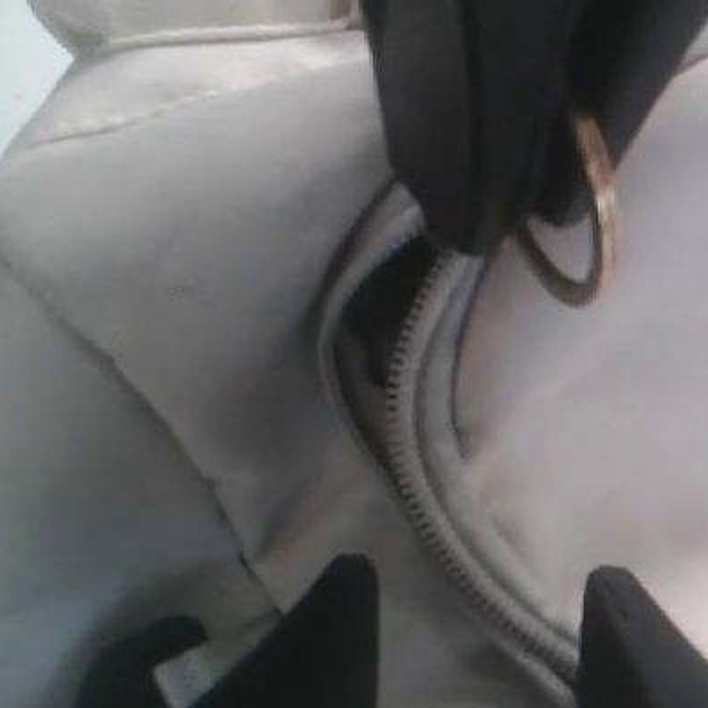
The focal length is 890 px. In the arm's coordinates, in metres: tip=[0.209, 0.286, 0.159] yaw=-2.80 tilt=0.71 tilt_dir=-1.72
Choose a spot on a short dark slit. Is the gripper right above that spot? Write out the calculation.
Short dark slit: at (377, 308)
Where the gripper would land: (436, 629)
Gap right in the image ≈ -0.014 m
Gap up in the image ≈ 0.046 m
Image right, in the arm's axes = (cos(yaw), sin(yaw)) = (cos(-2.80), sin(-2.80)) = (-0.942, -0.335)
Image up, in the arm's axes = (-sin(yaw), cos(yaw)) = (0.335, -0.942)
Move = gap right × image right + gap up × image up = -0.014 × (-0.942, -0.335) + 0.046 × (0.335, -0.942) = (0.029, -0.039) m
Target = tip + move = (0.209, 0.286) + (0.029, -0.039) = (0.238, 0.247) m
Length of the move = √(0.029² + (-0.039)²) = 0.049 m
Lined up (within 0.02 m)? 0.049 ≥ 0.02, so no
